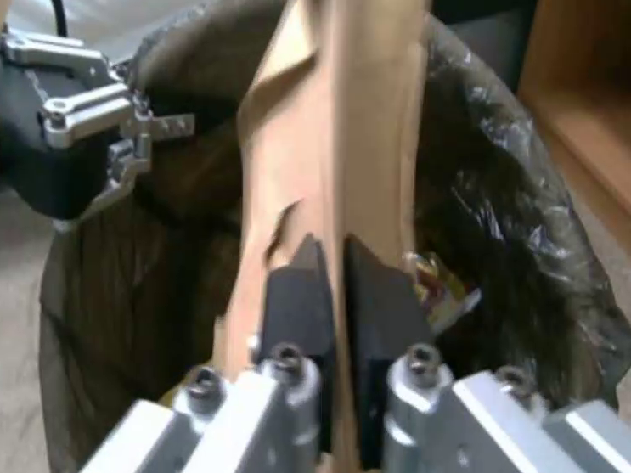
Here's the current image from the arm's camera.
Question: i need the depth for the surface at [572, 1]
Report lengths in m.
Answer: 0.835 meters

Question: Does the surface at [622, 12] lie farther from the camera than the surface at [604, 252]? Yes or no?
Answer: yes

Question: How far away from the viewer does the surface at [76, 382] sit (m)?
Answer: 0.299 meters

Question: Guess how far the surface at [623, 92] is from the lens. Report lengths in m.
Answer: 0.876 meters

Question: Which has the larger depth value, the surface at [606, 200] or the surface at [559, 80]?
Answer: the surface at [559, 80]

